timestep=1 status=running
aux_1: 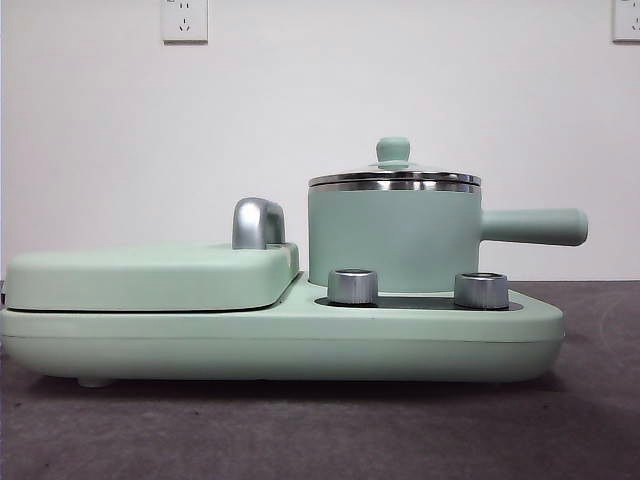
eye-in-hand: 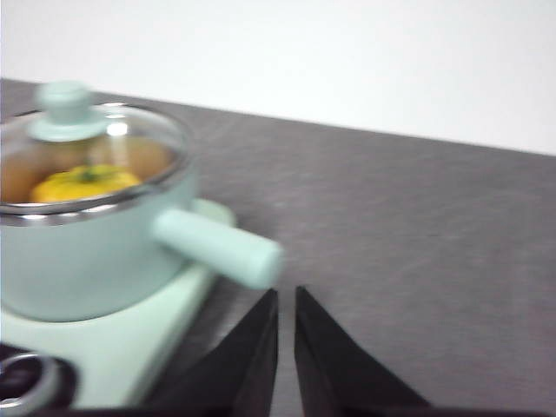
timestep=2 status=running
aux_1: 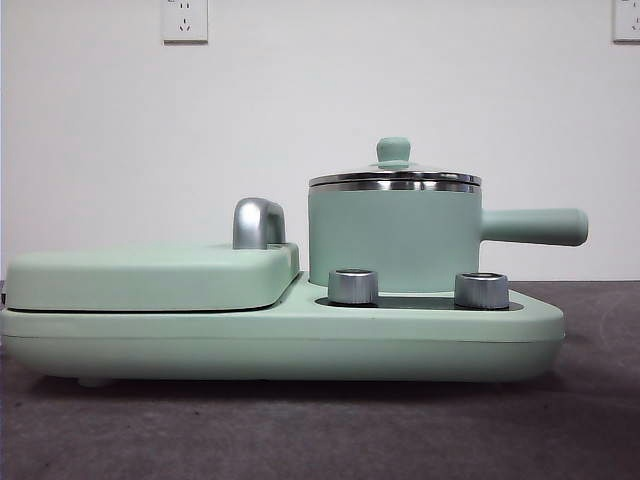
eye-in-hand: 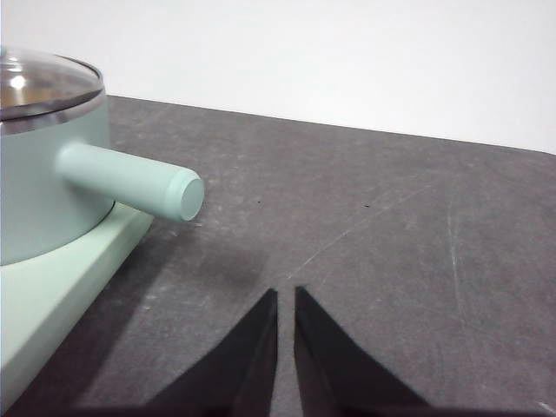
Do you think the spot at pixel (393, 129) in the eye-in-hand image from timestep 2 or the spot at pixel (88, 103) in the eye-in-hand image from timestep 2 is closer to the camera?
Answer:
The spot at pixel (88, 103) in the eye-in-hand image from timestep 2
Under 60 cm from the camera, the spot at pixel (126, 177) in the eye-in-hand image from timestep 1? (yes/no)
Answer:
Yes
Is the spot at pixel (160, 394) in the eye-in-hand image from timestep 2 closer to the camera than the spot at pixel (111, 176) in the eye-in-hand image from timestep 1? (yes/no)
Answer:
Yes
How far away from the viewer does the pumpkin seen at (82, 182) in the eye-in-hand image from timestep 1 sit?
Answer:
30.8 cm
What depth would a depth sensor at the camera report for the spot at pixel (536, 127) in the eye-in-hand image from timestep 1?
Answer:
64.5 cm
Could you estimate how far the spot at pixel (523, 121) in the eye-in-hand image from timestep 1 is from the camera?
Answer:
64.5 cm
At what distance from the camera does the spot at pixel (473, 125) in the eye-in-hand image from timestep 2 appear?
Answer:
69.4 cm
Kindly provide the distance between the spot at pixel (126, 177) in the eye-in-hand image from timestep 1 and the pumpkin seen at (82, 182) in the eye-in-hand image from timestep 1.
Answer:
3.3 cm
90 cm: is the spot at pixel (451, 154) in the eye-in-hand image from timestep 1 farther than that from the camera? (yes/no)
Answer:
No
